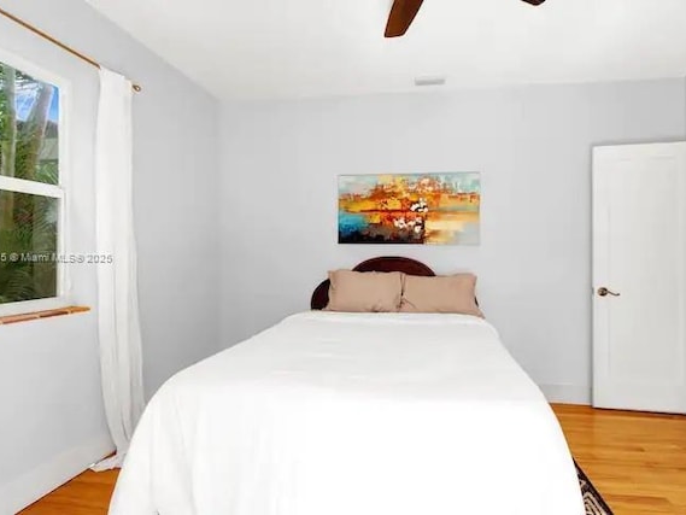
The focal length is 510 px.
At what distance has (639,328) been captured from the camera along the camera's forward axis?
393cm

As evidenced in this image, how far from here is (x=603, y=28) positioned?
10.2 ft

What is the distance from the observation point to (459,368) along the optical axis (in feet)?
7.15

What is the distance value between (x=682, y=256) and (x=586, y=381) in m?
1.19

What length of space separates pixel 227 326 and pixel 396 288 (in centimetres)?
165

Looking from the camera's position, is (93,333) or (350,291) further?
(350,291)

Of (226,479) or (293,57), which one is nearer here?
(226,479)

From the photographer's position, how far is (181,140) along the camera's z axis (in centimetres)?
393

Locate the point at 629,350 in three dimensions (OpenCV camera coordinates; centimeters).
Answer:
(219, 71, 394)

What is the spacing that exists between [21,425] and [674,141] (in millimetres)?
4703

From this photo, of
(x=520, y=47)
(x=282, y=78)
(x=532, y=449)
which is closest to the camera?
(x=532, y=449)

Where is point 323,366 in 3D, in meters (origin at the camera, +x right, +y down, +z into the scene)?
(-0.08, 0.47, 2.20)

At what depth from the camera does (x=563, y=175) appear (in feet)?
13.6

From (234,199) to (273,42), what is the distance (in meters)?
1.64

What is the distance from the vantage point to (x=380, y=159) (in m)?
4.38

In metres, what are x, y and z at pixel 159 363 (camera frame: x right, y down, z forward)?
(-1.33, 0.77, 3.66)

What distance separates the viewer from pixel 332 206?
445 cm

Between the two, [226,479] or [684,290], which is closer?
[226,479]

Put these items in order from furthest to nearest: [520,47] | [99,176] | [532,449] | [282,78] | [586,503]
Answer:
[282,78] > [520,47] > [99,176] > [586,503] > [532,449]

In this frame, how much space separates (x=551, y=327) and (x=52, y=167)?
371 centimetres

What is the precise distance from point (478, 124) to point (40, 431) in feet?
12.2

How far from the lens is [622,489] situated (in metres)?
2.57

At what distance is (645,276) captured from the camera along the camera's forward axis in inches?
155
